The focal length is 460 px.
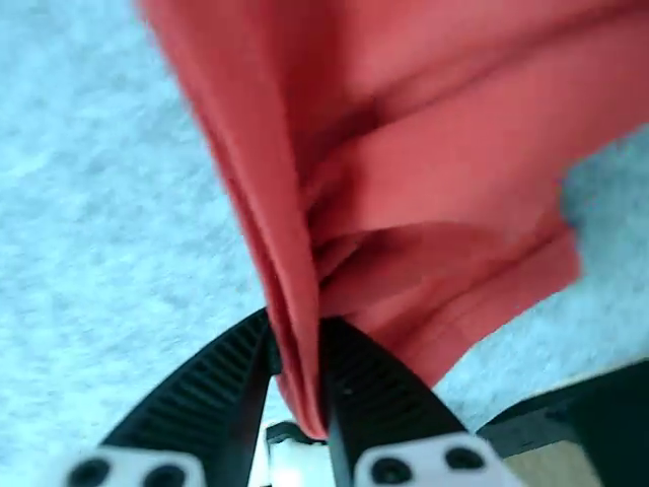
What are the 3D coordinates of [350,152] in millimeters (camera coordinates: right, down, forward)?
(10, -23, 123)

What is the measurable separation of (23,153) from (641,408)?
0.257 metres

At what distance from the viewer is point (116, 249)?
0.496ft

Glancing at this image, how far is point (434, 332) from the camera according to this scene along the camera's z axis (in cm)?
15.9

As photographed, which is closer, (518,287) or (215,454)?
(215,454)

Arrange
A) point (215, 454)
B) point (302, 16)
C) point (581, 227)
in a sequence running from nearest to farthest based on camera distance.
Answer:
point (215, 454)
point (302, 16)
point (581, 227)

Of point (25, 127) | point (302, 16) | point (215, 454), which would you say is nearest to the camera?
point (215, 454)

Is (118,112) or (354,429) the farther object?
(118,112)

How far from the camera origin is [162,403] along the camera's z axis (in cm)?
9.1

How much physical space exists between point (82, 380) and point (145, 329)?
0.046 metres

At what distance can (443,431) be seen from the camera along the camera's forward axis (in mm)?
84

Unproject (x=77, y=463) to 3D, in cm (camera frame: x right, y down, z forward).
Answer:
(-3.8, 3.6, 7.4)

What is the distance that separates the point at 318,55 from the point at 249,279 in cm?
8.1

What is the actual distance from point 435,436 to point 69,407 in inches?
7.23

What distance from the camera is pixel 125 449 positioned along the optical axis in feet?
0.257

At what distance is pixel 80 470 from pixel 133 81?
88 mm

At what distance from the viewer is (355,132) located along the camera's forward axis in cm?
12.3

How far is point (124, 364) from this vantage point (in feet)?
0.619

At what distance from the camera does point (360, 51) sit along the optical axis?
10.8 centimetres

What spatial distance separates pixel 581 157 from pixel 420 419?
8.7cm

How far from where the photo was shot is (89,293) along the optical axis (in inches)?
6.45

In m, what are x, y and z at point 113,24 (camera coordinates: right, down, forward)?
(-0.047, -0.050, 0.108)
